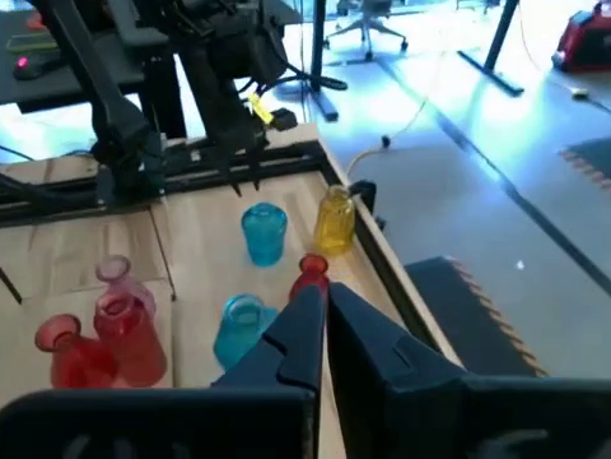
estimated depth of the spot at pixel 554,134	260.0 centimeters
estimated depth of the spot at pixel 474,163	236.3 centimeters
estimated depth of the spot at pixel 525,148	247.9 centimeters
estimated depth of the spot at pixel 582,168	234.9 centimeters
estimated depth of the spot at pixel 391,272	64.5 centimeters
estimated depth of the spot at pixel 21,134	229.7 centimeters
